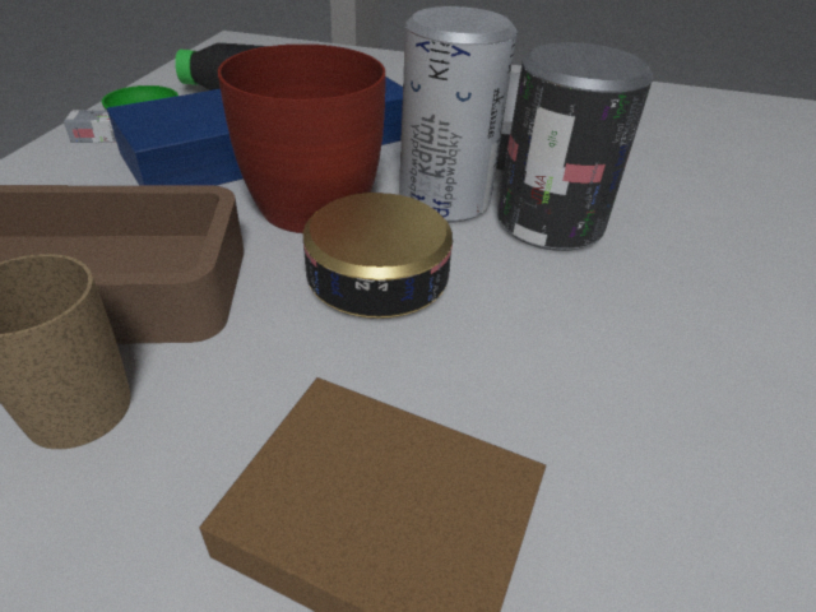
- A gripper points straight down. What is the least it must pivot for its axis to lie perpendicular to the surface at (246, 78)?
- 89 degrees
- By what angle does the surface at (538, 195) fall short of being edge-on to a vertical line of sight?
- 0 degrees
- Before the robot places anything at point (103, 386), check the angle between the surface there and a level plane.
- 87 degrees
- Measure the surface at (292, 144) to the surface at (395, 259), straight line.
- 9 cm
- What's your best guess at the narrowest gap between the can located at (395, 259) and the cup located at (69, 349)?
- 10 cm
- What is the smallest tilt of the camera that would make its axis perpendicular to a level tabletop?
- 50 degrees
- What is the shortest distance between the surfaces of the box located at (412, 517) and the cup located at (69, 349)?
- 7 cm
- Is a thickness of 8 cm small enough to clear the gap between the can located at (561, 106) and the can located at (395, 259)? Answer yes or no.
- no
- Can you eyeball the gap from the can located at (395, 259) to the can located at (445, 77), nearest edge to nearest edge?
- 3 cm
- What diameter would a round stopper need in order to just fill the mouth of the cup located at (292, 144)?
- 10 cm
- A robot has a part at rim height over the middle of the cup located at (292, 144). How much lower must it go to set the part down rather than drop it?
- 9 cm
